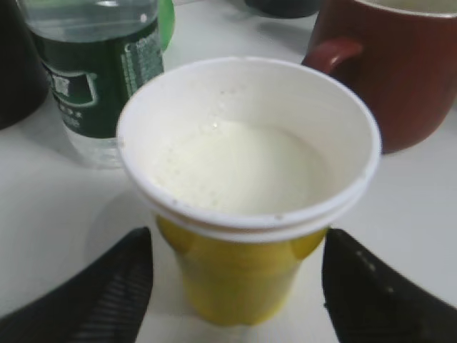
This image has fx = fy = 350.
how far do the fingers have to go forward to get to the dark red mug at <390, 49>
Answer:
approx. 3.1in
vertical gripper-frame offset to the dark red mug at <390, 49>?
Answer:
up: 2.5in
How far apart sideways are the gripper tips and the dark red mug at <390, 49>, and in what direction?
Answer:
right: 2.9in
